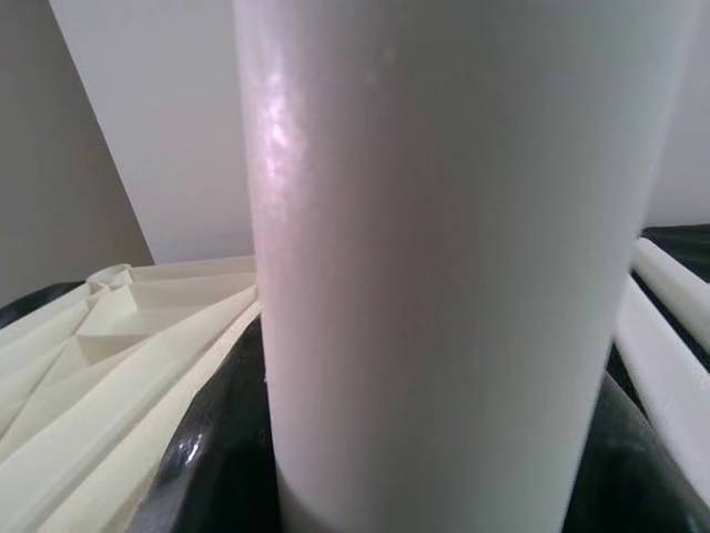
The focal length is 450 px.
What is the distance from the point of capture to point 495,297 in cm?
4.9

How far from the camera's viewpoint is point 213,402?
0.062 metres

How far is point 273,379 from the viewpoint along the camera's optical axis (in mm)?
57

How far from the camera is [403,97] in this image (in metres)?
0.042

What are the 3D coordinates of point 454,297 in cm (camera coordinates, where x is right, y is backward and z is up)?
(1.0, -4.8, -0.3)

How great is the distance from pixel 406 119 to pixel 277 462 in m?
0.045

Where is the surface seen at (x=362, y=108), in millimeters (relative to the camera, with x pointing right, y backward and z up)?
(0, -43, 15)

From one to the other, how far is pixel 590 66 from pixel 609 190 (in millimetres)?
14

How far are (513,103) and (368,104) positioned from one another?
14mm

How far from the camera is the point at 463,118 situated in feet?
0.138

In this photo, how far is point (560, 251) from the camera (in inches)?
1.93

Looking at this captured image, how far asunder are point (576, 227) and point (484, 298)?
1.3 centimetres

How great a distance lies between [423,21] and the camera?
4.0 centimetres

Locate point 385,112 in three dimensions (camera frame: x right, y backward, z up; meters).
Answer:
(0.003, -0.043, 0.015)

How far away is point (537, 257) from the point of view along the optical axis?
0.048m

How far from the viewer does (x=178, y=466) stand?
0.055 meters
